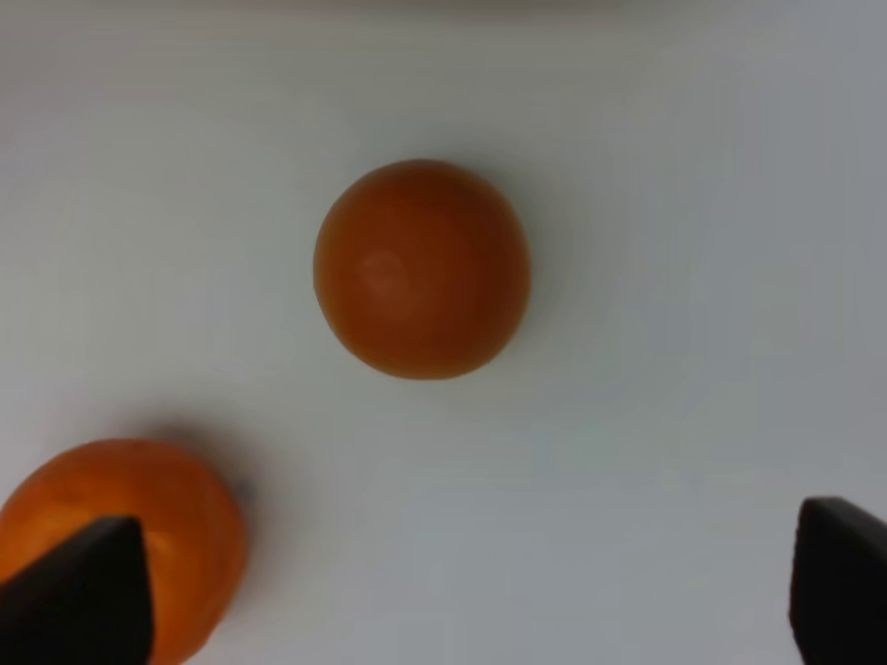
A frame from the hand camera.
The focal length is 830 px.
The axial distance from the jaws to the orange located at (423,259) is 122 millimetres.
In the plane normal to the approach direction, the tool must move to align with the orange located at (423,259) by 9 millimetres left and 6 millimetres up.
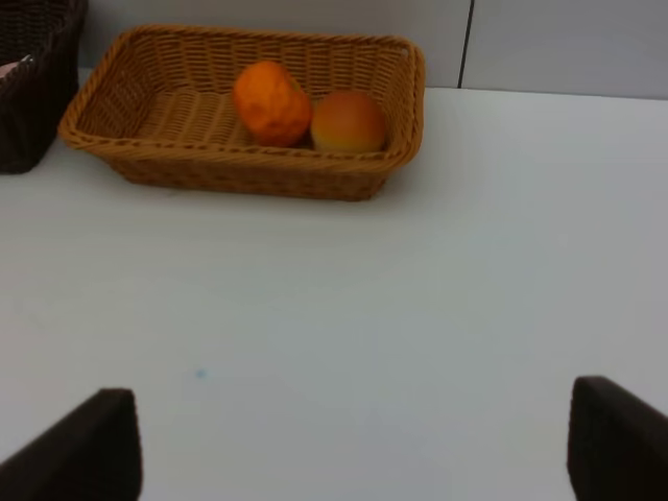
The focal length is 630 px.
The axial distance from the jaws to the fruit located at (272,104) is 409 millimetres.
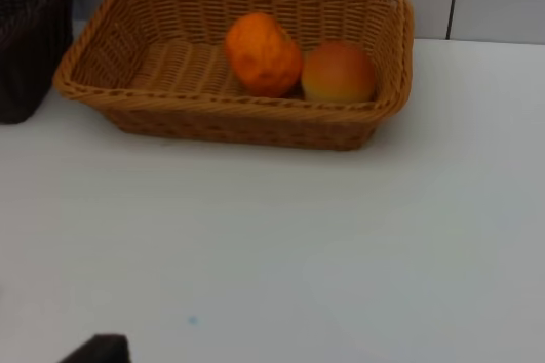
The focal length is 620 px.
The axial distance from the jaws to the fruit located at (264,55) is 409 millimetres.
